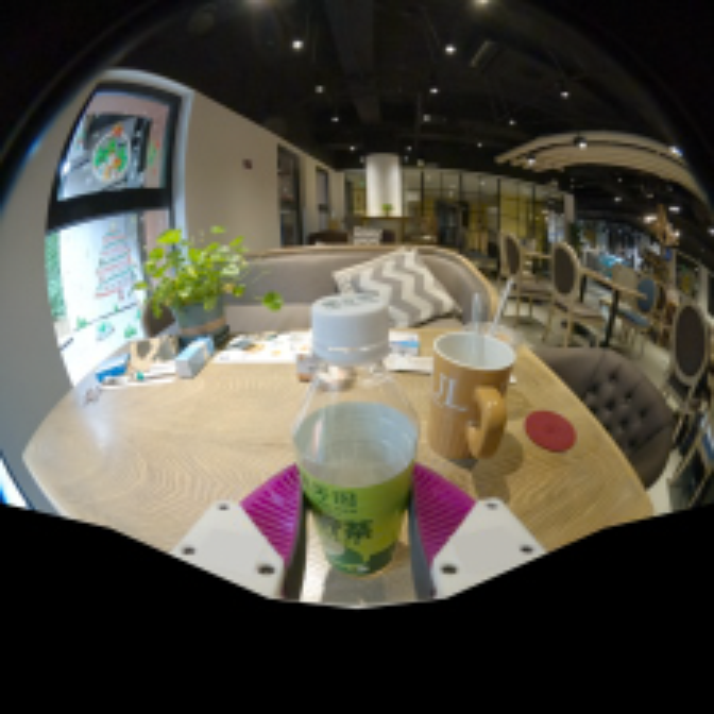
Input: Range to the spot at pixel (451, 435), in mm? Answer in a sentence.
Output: In camera coordinates, the spot at pixel (451, 435) has a depth of 282 mm.
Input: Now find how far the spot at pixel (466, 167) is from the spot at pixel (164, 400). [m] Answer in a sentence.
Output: In the real scene, the spot at pixel (164, 400) and the spot at pixel (466, 167) are separated by 6.521 m, point to point.
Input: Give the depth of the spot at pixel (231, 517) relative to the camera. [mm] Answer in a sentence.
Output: Looking through the camera, the spot at pixel (231, 517) is about 83 mm away.
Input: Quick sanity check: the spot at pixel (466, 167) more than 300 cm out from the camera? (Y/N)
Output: Y.
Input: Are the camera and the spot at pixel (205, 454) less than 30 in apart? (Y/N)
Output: Y.
